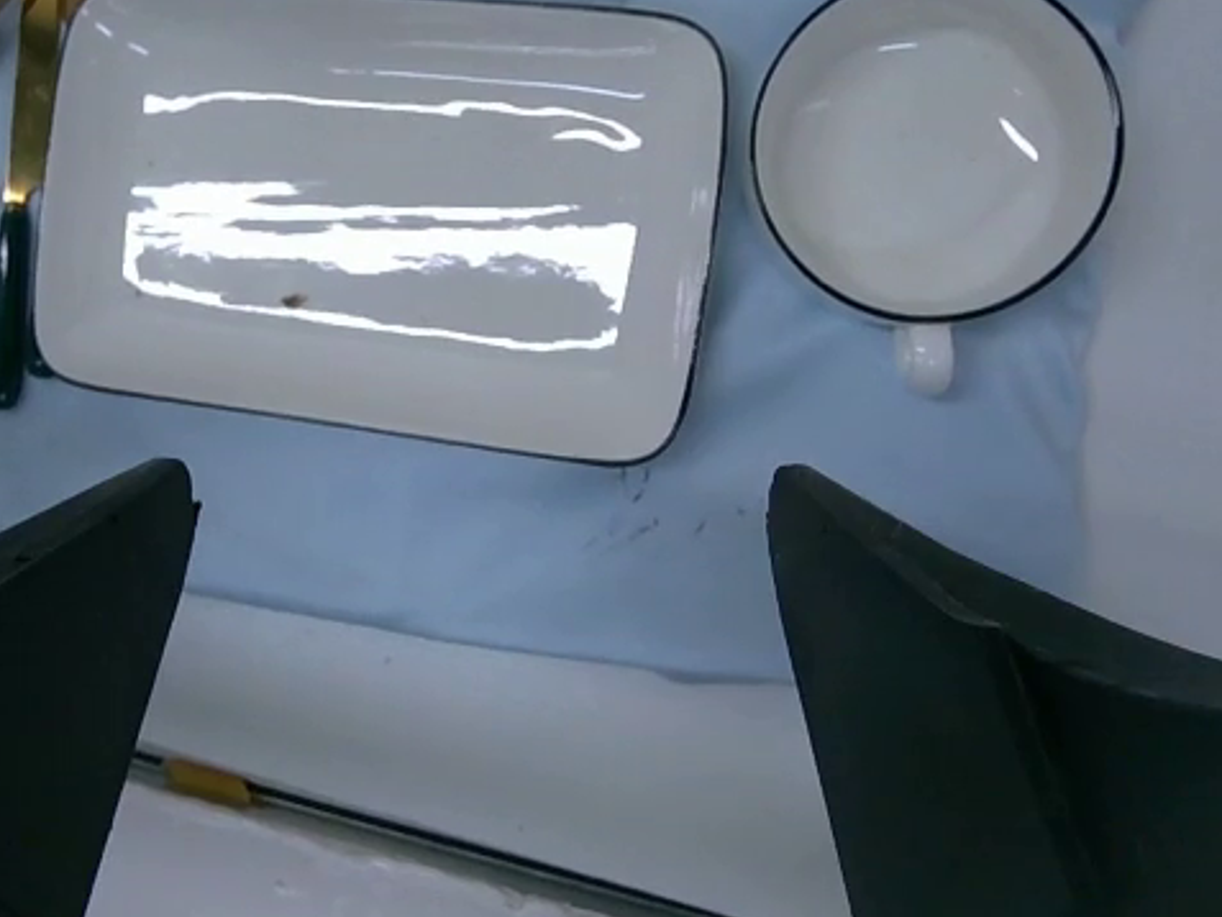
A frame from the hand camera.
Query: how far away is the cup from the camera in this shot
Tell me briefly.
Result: 32.6 centimetres from the camera.
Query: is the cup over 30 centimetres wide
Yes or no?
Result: no
